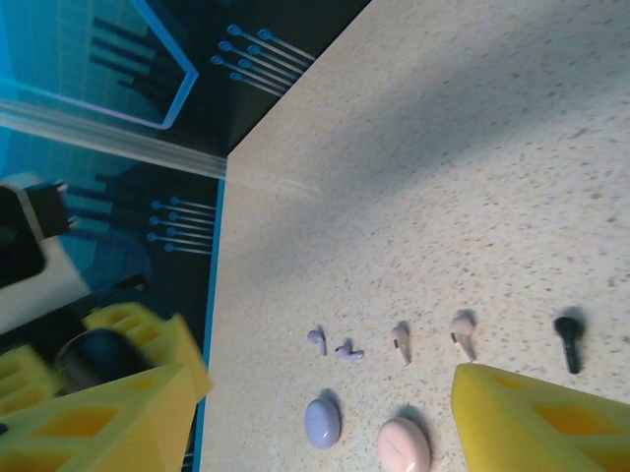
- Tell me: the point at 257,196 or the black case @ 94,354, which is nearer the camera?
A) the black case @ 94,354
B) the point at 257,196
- A) the black case @ 94,354
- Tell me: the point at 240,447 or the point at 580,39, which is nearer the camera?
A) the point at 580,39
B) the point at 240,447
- A) the point at 580,39
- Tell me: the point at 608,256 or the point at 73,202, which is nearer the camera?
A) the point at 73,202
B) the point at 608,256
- B) the point at 608,256
